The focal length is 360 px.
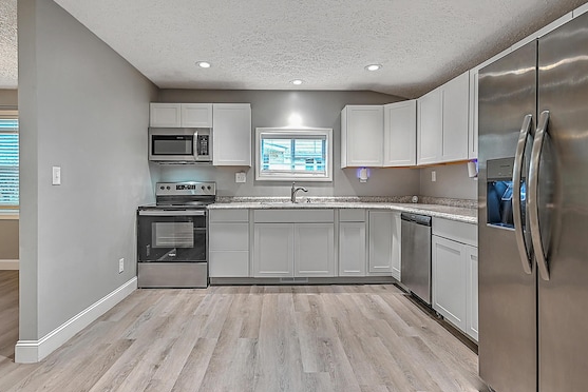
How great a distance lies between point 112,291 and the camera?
3.24 m

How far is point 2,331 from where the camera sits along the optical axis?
262 centimetres

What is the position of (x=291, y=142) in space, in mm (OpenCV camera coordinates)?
(-31, -688, 4653)

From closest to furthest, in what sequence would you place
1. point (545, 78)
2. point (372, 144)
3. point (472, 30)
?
point (545, 78) < point (472, 30) < point (372, 144)

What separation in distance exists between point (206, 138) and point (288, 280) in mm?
1887

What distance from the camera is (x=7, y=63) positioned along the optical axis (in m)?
3.55

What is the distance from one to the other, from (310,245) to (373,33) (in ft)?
7.16

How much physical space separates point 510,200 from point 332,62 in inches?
89.2

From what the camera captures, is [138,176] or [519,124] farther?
[138,176]

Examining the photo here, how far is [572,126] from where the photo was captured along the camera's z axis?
1.34m

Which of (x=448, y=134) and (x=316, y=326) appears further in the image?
(x=448, y=134)

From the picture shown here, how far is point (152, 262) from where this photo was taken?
12.5ft

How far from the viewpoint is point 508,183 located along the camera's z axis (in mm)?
1821

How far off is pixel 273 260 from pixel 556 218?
2885 mm

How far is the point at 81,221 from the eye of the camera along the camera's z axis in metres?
2.70

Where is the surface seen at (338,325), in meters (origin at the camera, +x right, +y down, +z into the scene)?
(0.35, 1.01, 2.86)

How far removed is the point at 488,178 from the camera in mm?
1833

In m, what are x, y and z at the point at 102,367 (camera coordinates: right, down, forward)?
(-1.15, 1.03, 2.15)

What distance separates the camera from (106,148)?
3.07m

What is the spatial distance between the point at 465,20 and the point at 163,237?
334cm

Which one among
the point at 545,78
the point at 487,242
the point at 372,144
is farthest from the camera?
the point at 372,144

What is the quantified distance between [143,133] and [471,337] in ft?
11.9
